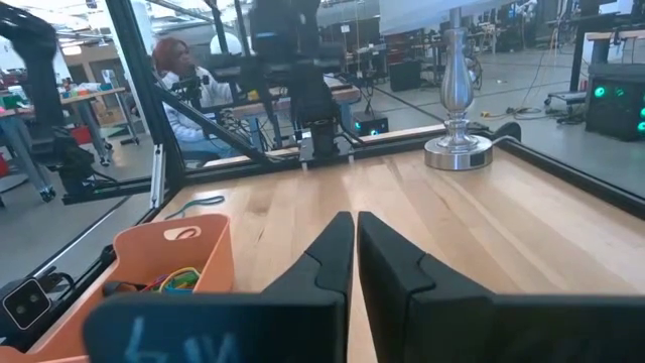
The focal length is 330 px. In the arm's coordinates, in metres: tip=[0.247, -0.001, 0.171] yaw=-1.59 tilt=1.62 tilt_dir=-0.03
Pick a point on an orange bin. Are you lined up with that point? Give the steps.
Orange bin: at (159, 247)
Spot straight below the gripper: below the picture
Gap right in the picture ≈ -0.233 m
Gap up in the picture ≈ 0.265 m
Picture right, in the arm's axes = (cos(yaw), sin(yaw)) = (cos(-1.59), sin(-1.59)) = (-0.019, -1.000)
Picture up, in the arm's axes = (-sin(yaw), cos(yaw)) = (1.000, -0.019)
Move = gap right * picture right + gap up * picture up = -0.233 * (-0.019, -1.000) + 0.265 * (1.000, -0.019) = (0.269, 0.228) m
New position = tip + move = (0.247, -0.001) + (0.269, 0.228) = (0.516, 0.227) m
Length of the move = sqrt(0.269^2 + 0.228^2) = 0.353 m
Lined up (within 0.02 m)? 0.353 >= 0.02, so no
